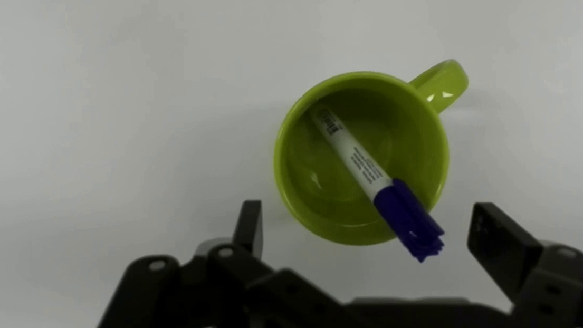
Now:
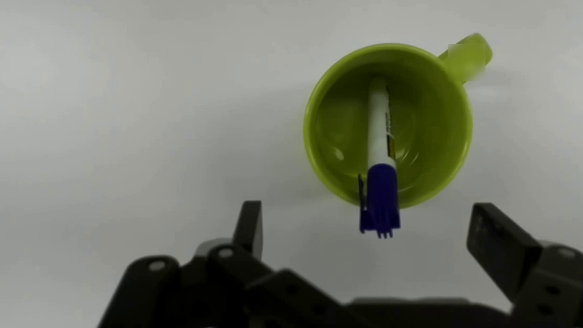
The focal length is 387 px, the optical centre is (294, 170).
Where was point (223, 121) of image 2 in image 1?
[191, 144]
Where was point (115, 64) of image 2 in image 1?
[73, 85]
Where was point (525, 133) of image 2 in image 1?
[499, 155]
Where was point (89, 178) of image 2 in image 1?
[45, 206]
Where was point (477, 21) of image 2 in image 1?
[450, 43]
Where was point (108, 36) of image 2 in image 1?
[65, 54]
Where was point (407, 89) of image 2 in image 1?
[381, 112]
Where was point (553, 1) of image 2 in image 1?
[524, 24]
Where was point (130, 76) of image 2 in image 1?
[89, 97]
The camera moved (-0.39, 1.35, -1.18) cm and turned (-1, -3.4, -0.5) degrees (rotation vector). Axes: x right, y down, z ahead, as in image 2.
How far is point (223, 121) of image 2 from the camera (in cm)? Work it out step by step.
Match in image 1: (191, 144)
Lens distortion: small
Corrected for the turn = (191, 144) rotated by (1, 3.4, 0.5) degrees = (215, 137)
Disparity in y = 137 - 121 = 16 px
Pixels from centre = 137 - 170 = -33 px
Depth = (focal length × move down - pixels from centre × move ahead) / disparity = (387 × 1.35 - (-33) × (-1.18)) / 16 = (522.45 - 38.94) / 16 = 483.51 / 16 = 30.2 cm
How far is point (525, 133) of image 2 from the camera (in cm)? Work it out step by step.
Match in image 1: (499, 155)
Lens distortion: small
Corrected for the turn = (499, 155) rotated by (1, 3.4, 0.5) degrees = (530, 150)
Disparity in y = 150 - 133 = 17 px
Pixels from centre = 150 - 170 = -20 px
Depth = (focal length × move down - pixels from centre × move ahead) / disparity = (387 × 1.35 - (-20) × (-1.18)) / 17 = (522.45 - 23.6) / 17 = 498.85 / 17 = 29.3 cm
